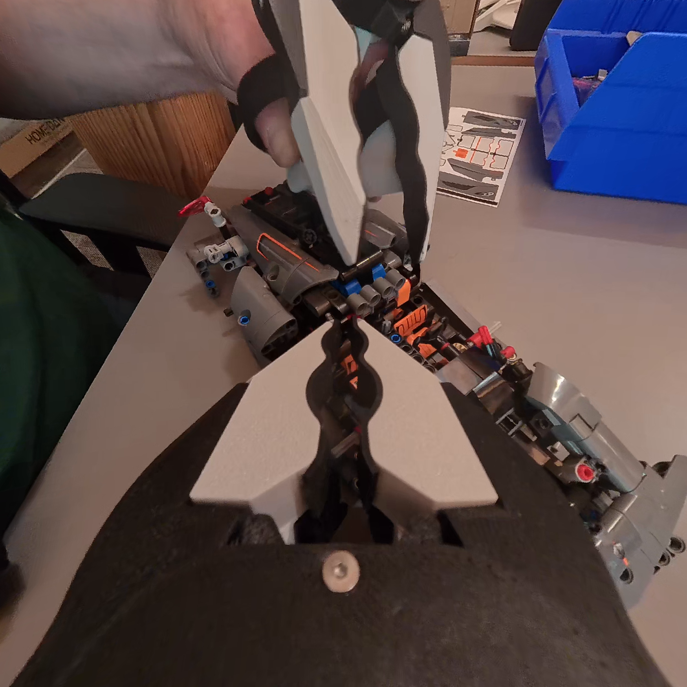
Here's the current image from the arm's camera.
**between the spot at 307,103 and the spot at 17,237 which is further from camera**
The spot at 17,237 is further.

**Compute the norm of the vector from the spot at 307,103 to the spot at 46,0. Round it.**
Roughly 0.19 metres in a straight line.

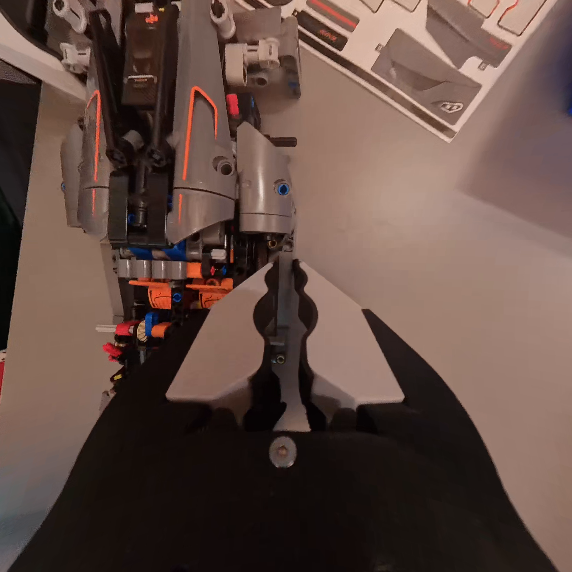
**Compute the norm of the vector from the spot at 557,315 to the spot at 259,127. Round it.**
Roughly 0.20 metres in a straight line.

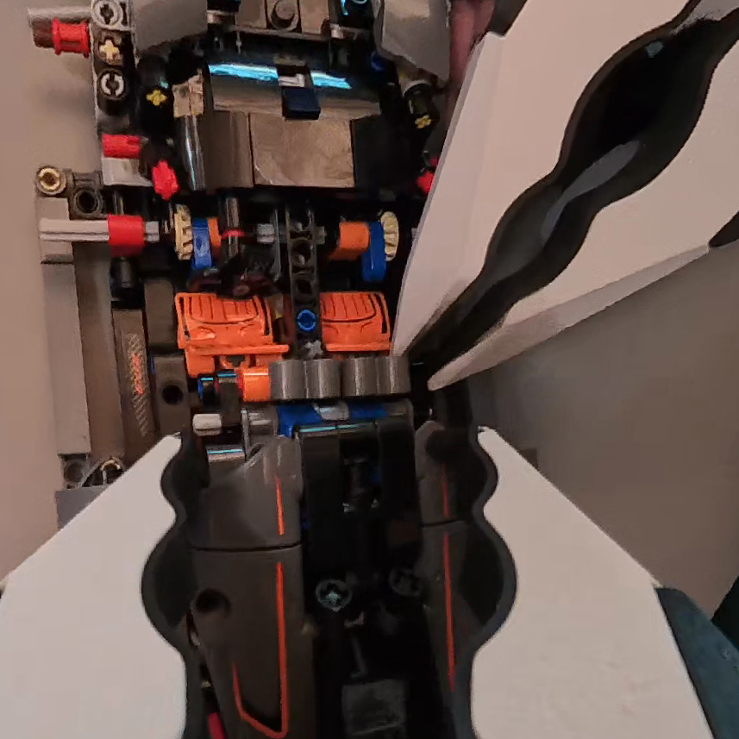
**Compute the norm of the vector from the spot at 717,635 to the spot at 279,194. Round it.**
Roughly 0.13 metres in a straight line.

